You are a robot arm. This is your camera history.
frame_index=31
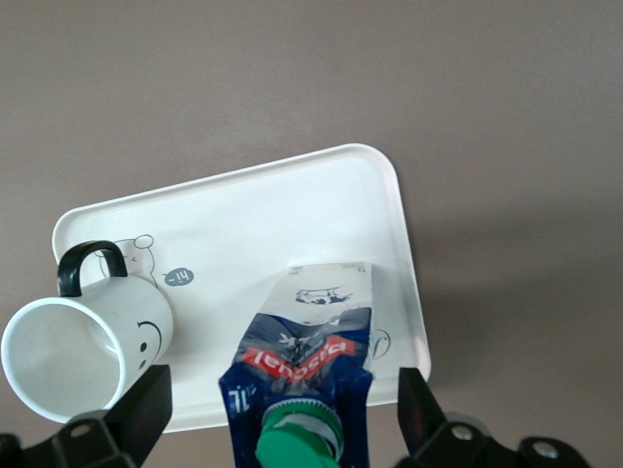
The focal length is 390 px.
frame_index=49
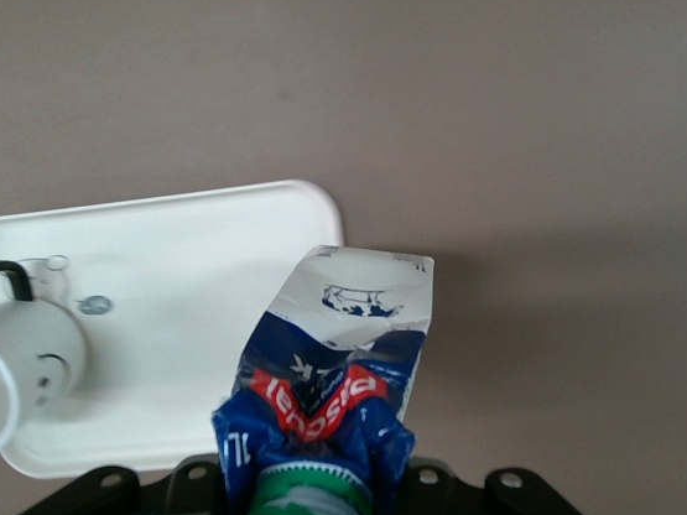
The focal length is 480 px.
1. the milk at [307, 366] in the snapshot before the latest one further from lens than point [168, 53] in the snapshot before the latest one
No
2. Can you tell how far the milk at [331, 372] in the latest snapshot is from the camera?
14.9 cm
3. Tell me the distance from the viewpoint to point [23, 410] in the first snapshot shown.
38.9 cm
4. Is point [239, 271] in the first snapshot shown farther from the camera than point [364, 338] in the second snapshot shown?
Yes
